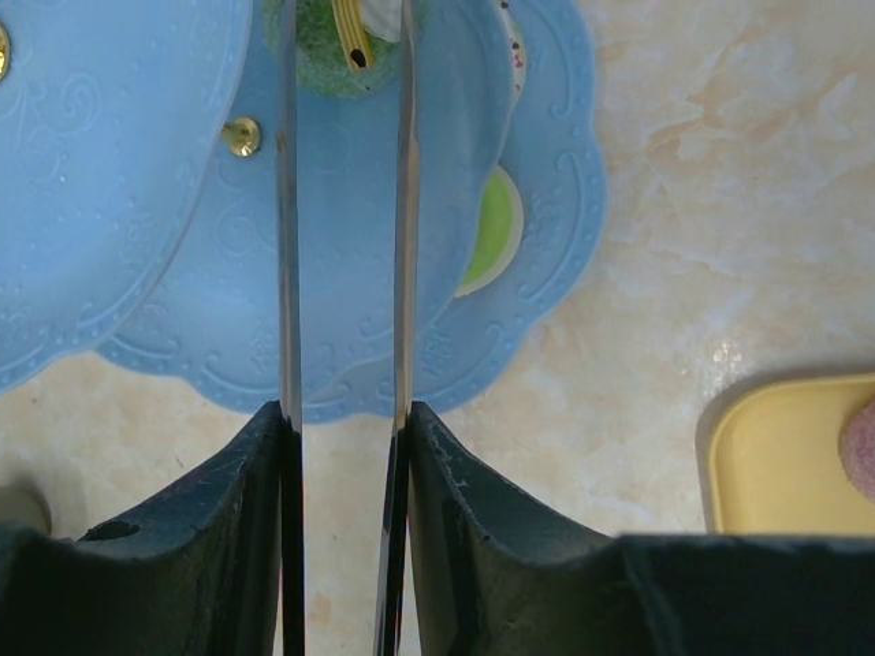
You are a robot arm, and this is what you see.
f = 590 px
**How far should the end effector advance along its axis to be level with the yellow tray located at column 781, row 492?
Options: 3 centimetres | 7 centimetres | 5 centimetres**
3 centimetres

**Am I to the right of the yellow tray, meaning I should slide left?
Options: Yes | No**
No

